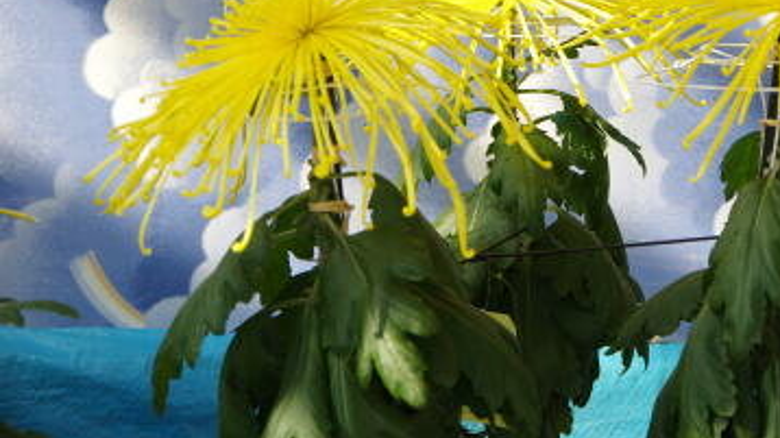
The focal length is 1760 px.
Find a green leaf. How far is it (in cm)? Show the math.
Location: (417, 325)
Opposite edges: (334, 229), (530, 430)
Apparent size = √((530 − 334)² + (430 − 229)²) = 281 px
Actual size ≈ 13.0 cm
Depth = focal length × actual size / apparent size = 1760 × 13.0 / 281 = 81.4 cm
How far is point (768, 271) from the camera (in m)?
0.82
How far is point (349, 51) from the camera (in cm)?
78.8
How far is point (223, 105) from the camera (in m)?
0.79
